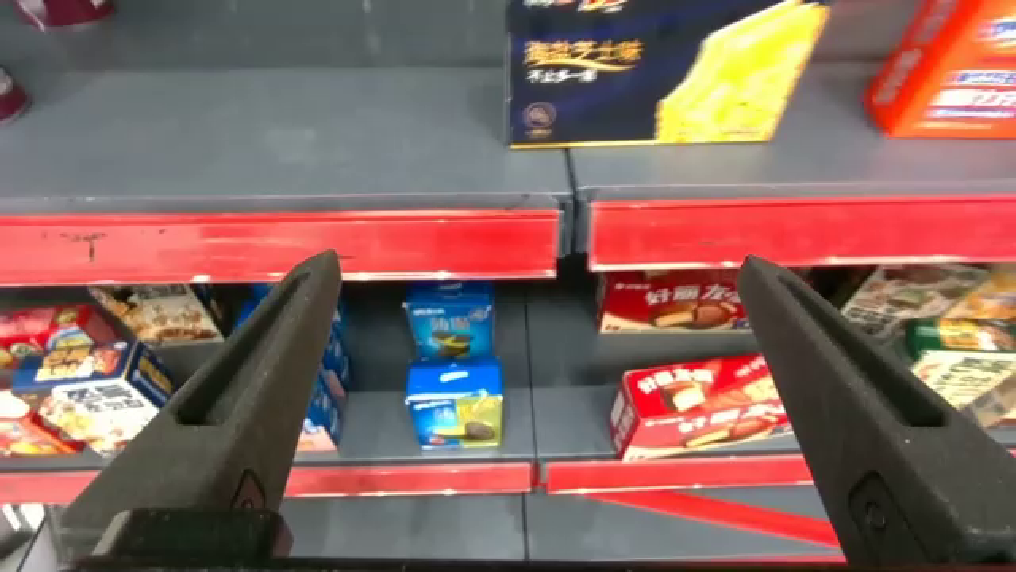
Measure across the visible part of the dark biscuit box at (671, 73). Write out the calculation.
Physical size ≈ 15.1 cm
Edge pixels: (510, 73), (799, 73)
Apparent size = 799 − 510 = 289 px
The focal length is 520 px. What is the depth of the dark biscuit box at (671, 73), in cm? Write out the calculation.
Distance from the camera = focal length × physical size / apparent size = 520 × 15.1 / 289 = 27.2 cm
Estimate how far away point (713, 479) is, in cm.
60.9
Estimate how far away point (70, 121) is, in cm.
33.3
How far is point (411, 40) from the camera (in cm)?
39.9
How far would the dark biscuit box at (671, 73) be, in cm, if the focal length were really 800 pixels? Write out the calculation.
Distance from the camera = focal length × physical size / apparent size = 800 × 15.1 / 289 = 41.8 cm
